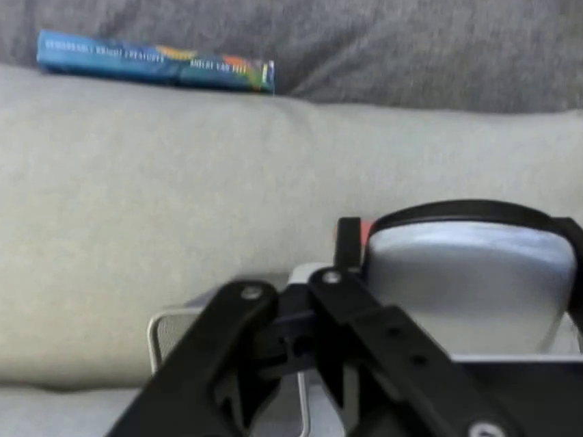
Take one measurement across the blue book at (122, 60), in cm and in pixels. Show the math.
Physical size ~ 25.8 cm
Edge pixels: (37, 49), (274, 82)
Size in the image = sqrt((274 - 37)**2 + (82 - 49)**2) = 239 px
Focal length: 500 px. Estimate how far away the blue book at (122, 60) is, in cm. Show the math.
Depth = focal length * physical size / size in the image = 500 * 25.8 / 239 = 54.0 cm
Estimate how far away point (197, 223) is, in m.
0.434
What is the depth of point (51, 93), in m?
0.484
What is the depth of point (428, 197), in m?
0.429
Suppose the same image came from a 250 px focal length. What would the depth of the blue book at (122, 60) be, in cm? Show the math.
Depth = focal length * physical size / size in the image = 250 * 25.8 / 239 = 27.0 cm
